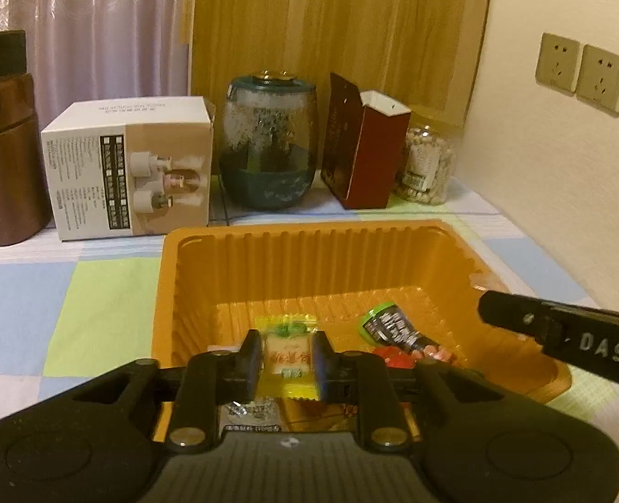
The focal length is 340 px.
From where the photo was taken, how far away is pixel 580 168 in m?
0.39

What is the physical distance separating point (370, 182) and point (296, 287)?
8.16 inches

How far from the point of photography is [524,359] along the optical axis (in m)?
0.22

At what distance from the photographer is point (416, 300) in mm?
334

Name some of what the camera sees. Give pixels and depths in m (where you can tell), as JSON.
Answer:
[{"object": "open red carton", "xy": [367, 147], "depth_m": 0.418}, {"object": "orange plastic tray", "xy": [307, 235], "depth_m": 0.297}, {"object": "yellow-green candy", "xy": [287, 355], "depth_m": 0.143}, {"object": "white box", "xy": [127, 170], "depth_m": 0.312}, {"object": "dark glass jar", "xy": [270, 142]}, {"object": "green-black packet", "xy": [390, 327], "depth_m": 0.274}]

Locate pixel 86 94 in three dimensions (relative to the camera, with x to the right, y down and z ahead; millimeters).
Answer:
(-834, -601, 1010)

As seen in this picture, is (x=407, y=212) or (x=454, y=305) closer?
(x=454, y=305)

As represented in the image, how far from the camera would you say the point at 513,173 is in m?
0.52

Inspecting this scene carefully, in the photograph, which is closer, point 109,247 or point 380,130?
point 109,247

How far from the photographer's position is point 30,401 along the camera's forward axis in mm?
174

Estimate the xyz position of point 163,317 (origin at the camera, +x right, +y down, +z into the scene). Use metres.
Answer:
(-0.089, 0.041, 0.195)

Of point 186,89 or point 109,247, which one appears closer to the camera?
point 109,247

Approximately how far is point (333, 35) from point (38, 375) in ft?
1.79

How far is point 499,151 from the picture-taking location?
0.54 metres

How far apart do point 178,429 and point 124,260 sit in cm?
31.1

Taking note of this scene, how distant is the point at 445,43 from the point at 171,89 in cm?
98.6

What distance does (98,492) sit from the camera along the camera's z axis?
0.04m

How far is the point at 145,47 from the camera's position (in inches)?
38.35
